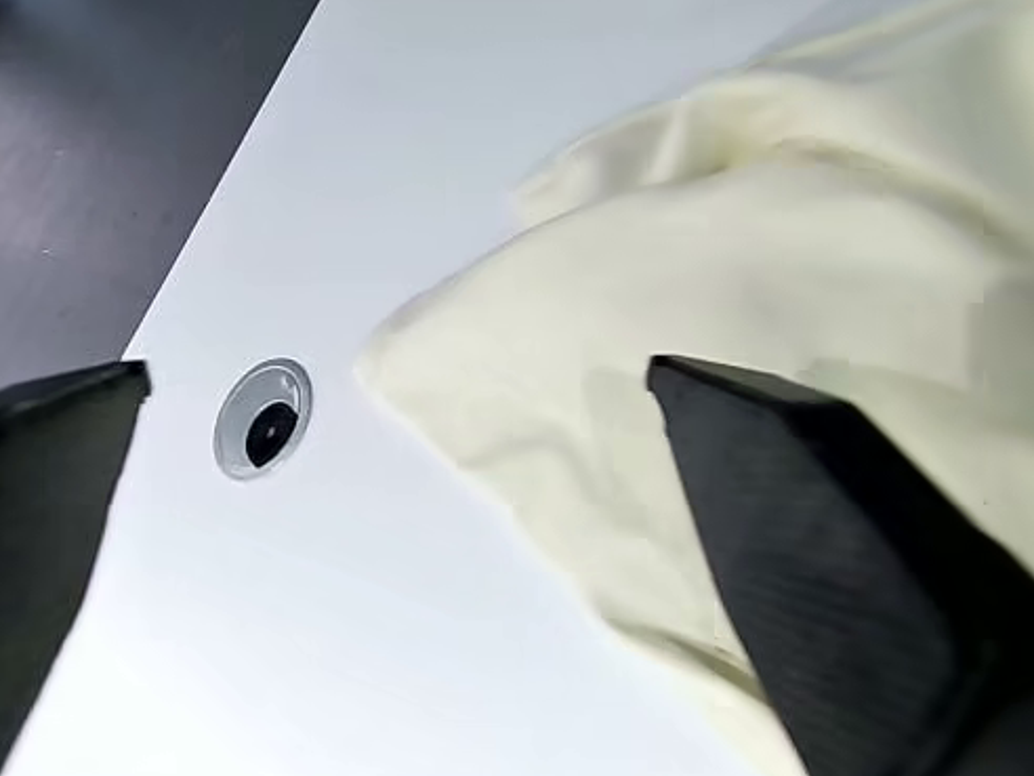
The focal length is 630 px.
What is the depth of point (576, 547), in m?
0.20
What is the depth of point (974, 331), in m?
0.16
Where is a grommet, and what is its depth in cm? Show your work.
Location: (261, 421)
Edge pixels: (234, 476), (292, 360)
Size in the image = √((292 − 234)² + (476 − 360)²) = 130 px
Physical size ≈ 6.5 cm
Depth = focal length × physical size ÷ size in the image = 630 × 6.5 ÷ 130 = 31.5 cm
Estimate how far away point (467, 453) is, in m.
0.24
